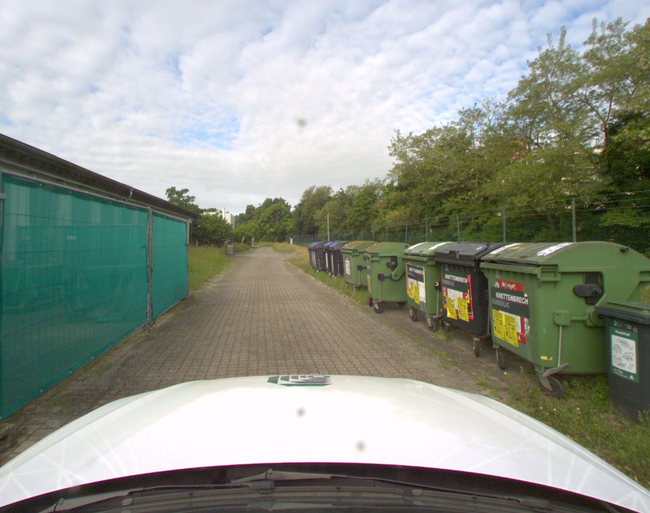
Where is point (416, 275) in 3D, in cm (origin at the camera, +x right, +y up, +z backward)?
(155, -30, -683)

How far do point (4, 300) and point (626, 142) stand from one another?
24.1 meters

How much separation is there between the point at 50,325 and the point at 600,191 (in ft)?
85.0

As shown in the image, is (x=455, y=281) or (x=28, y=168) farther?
(x=28, y=168)

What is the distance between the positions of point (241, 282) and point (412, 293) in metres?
8.17

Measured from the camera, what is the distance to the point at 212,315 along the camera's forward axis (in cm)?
748

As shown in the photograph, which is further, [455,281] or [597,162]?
[597,162]

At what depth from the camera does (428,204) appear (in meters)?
44.3

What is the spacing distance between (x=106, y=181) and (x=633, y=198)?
25.8 m

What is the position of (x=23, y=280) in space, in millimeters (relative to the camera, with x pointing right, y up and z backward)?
(-2424, -192, -2891)

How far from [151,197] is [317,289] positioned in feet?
46.3

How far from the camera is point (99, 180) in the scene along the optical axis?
14.2 metres

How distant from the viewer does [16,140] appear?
8.76 meters

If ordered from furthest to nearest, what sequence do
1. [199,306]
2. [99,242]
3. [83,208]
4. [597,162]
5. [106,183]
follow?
[597,162], [106,183], [199,306], [99,242], [83,208]

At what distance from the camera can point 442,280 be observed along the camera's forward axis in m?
5.97

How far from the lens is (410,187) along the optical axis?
4677 centimetres

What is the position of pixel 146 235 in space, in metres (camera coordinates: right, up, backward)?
(-2.82, 0.33, -5.77)

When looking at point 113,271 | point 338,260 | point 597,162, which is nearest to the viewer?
point 113,271

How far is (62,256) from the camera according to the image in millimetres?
3477

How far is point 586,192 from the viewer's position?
21.3 m

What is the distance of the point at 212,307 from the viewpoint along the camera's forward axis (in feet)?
27.5

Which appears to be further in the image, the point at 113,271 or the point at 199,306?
the point at 199,306

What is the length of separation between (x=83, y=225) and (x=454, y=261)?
476 centimetres
